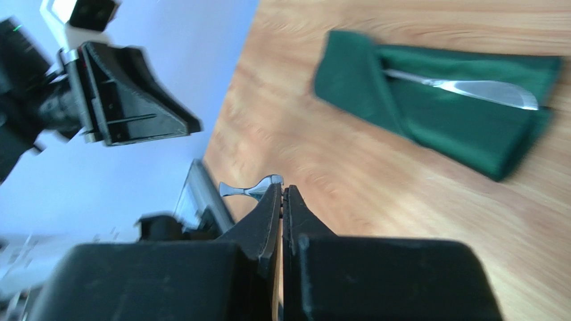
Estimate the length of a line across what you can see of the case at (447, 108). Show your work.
Real size: about 24.6 cm
Opposite edges: (315, 92), (549, 121)
Size in the image = sqrt((549 - 315)^2 + (121 - 92)^2) = 236 px
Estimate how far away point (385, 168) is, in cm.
30.5
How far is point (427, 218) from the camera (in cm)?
25.9
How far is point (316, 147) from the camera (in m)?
0.403
